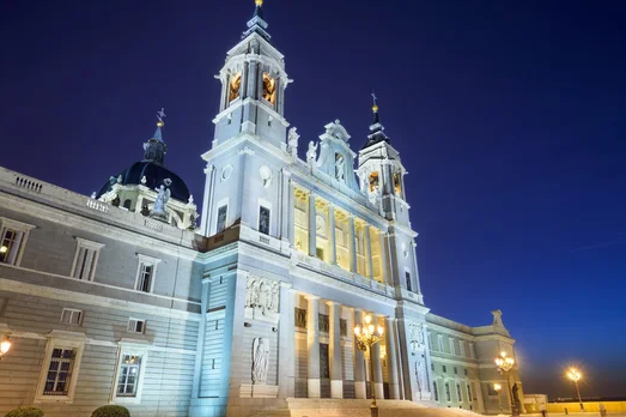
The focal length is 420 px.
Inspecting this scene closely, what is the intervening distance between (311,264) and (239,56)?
18.6m

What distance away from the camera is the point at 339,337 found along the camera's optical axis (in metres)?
33.3

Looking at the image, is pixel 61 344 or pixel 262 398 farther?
pixel 262 398

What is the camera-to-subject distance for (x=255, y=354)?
84.1 feet

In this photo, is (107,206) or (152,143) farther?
(152,143)

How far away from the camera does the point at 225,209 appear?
101 ft

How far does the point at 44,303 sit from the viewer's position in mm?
20709

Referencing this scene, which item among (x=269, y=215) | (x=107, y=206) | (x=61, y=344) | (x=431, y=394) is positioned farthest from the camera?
(x=431, y=394)

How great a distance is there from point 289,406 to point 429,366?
2281 centimetres

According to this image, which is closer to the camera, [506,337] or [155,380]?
[155,380]

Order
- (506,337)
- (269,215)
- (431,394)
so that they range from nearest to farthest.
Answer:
(269,215)
(431,394)
(506,337)

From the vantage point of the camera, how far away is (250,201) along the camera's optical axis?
97.8 ft

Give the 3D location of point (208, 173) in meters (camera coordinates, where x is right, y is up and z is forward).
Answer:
(-8.23, 2.79, 33.37)

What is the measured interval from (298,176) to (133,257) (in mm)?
15001

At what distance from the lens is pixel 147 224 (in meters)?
26.5

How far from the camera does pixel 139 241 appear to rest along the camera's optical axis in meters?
25.4

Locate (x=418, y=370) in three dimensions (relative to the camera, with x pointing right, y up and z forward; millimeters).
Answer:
(9983, -15378, 40254)

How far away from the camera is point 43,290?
20760mm

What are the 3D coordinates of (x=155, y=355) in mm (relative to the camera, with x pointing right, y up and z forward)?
(-9074, -8414, 24135)

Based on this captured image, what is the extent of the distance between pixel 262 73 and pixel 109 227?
18763mm

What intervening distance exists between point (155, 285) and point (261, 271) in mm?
6626

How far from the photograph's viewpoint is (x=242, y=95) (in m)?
34.1

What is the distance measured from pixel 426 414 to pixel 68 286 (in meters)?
25.8
